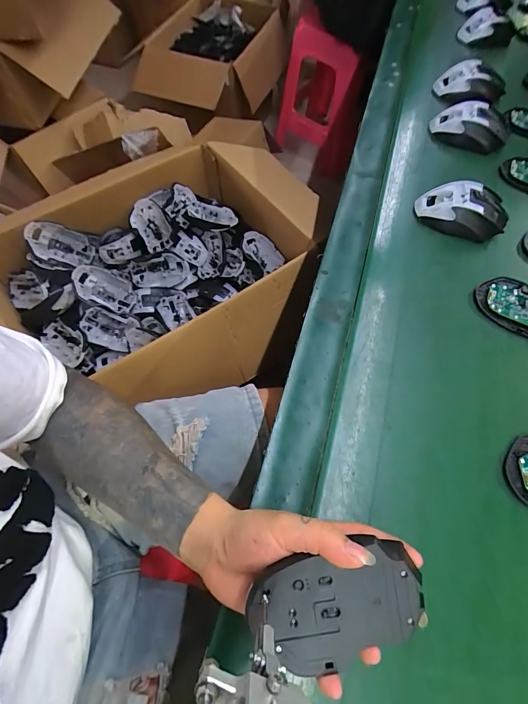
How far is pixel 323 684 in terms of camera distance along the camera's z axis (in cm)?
21.8

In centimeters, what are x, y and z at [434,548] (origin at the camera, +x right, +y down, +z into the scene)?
(14.7, 16.9, 29.5)

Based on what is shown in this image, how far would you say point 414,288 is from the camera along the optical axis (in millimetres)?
419

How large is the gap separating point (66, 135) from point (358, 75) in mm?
1009

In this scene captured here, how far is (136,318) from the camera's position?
0.67m

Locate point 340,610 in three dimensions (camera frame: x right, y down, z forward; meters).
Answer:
(0.050, 0.169, 0.224)

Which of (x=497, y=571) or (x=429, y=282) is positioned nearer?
(x=497, y=571)

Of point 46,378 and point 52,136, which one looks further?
point 52,136

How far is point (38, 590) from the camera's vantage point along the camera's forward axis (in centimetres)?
29.3

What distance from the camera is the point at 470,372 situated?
378 mm

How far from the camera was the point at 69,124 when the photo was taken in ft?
3.36

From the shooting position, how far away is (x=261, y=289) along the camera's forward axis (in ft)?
1.88

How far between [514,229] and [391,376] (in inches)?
11.64

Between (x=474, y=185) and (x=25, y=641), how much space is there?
67.4 centimetres

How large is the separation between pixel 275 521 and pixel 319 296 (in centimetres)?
25.0

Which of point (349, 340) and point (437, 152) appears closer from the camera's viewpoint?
point (349, 340)

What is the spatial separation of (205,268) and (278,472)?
1.719ft

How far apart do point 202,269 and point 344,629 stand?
25.45 inches

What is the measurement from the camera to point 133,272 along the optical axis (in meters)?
0.70

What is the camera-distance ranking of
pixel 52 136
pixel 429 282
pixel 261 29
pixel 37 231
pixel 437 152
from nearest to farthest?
1. pixel 429 282
2. pixel 437 152
3. pixel 37 231
4. pixel 52 136
5. pixel 261 29

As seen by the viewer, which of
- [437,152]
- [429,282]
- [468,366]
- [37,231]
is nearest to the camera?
[468,366]

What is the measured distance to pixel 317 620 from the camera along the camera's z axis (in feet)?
0.73

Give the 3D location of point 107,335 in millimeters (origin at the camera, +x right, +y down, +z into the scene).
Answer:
(-300, -31, 657)
